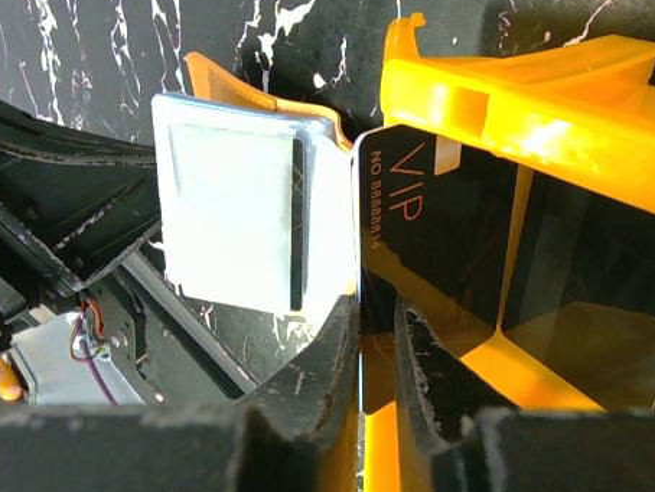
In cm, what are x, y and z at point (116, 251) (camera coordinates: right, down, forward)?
(-9.6, 0.3, 26.9)

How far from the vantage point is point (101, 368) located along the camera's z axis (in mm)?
545

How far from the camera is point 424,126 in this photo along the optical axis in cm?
10.3

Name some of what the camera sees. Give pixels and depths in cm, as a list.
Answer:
- tray wall (612,132): 7.6 cm
- dark credit card (417,225): 13.5 cm

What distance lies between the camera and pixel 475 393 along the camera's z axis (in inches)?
3.25

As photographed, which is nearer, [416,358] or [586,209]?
[416,358]

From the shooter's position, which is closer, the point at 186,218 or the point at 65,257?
the point at 186,218

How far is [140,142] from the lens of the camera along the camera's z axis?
34.0 centimetres

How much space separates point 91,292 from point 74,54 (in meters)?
0.196

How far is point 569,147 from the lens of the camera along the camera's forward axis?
0.082 metres

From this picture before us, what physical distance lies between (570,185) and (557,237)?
0.057ft

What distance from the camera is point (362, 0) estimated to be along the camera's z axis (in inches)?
7.35

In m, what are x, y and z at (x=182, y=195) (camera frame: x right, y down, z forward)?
(-0.051, -0.018, 0.206)

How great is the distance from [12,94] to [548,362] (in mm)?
460

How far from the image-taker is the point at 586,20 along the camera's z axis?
137mm

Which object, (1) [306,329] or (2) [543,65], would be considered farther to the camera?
(1) [306,329]

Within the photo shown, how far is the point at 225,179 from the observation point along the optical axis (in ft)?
0.651

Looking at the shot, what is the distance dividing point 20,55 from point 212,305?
242 mm
